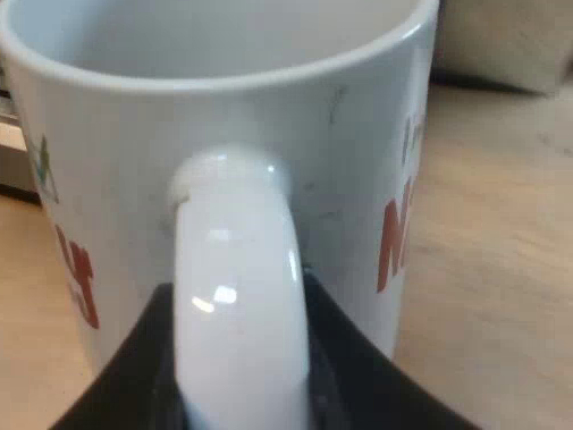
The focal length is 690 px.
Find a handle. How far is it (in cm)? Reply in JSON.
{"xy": [241, 334], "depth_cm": 8.4}
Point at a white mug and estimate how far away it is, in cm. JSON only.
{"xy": [158, 143], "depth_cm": 10.6}
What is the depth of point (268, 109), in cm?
10.5
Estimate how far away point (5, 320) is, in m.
0.34
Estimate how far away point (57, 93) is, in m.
0.11
